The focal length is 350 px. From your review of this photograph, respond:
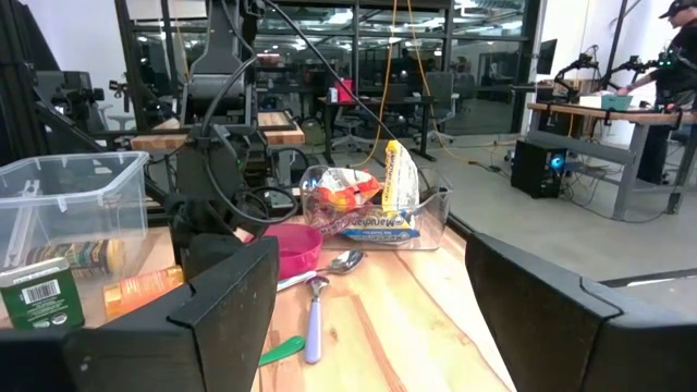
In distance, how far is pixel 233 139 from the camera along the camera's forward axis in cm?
38.0

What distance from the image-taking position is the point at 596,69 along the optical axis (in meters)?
3.397

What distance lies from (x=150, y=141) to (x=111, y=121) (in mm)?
1116

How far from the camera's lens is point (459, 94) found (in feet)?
16.048

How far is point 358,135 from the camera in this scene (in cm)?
489.6

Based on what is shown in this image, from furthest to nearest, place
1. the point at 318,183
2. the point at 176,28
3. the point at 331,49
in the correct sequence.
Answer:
1. the point at 331,49
2. the point at 176,28
3. the point at 318,183

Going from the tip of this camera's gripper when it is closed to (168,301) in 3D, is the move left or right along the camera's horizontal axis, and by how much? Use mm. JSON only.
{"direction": "left", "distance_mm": 44}

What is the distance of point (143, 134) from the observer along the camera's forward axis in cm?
168.6

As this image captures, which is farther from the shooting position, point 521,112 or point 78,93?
point 521,112

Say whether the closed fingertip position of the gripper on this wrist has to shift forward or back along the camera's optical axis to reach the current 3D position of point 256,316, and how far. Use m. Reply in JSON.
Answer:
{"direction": "back", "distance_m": 0.023}

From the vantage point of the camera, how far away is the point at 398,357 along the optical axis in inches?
14.72

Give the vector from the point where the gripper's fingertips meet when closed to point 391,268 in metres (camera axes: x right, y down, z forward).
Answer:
(0.057, 0.096, 0.438)

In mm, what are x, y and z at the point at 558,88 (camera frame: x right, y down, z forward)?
(2067, -1028, 3458)

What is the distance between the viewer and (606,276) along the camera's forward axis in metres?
2.046

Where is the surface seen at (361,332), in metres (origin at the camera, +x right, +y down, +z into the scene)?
(0.016, 0.161, 0.412)

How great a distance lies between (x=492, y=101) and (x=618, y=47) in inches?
63.25

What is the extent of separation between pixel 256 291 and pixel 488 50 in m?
5.456

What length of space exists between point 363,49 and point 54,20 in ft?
10.027

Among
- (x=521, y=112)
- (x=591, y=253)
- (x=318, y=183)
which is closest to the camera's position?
(x=318, y=183)

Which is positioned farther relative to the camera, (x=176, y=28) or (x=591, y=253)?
(x=176, y=28)

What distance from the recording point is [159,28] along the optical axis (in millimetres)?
3560

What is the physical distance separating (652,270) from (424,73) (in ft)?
10.354

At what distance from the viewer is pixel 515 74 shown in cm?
493.7

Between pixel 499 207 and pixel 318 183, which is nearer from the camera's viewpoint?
pixel 318 183

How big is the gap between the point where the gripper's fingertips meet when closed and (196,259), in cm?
31.8

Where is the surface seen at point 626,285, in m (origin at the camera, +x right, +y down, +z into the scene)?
(1.565, 0.517, 1.969)

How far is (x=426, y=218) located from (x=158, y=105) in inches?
77.64
